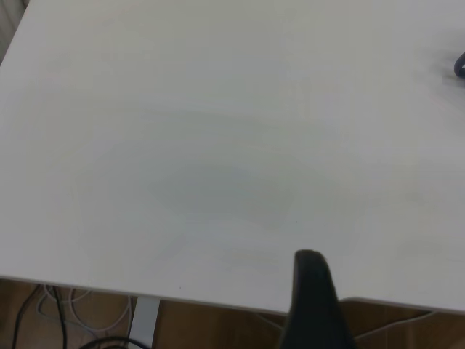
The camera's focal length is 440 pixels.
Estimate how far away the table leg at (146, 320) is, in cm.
128.0
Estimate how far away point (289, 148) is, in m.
0.521
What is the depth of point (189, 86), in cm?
55.3
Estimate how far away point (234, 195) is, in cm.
49.2
